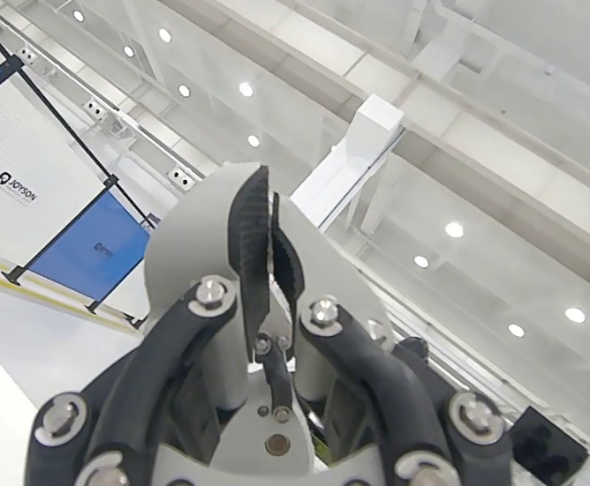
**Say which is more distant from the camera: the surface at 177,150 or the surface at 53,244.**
The surface at 177,150.

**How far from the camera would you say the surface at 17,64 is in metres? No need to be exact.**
2.2 m.

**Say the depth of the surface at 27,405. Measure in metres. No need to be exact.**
0.6 m.

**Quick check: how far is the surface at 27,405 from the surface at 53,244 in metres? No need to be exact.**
3.2 m.

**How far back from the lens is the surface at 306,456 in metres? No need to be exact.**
0.2 m.

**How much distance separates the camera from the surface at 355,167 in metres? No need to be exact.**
4.5 m.

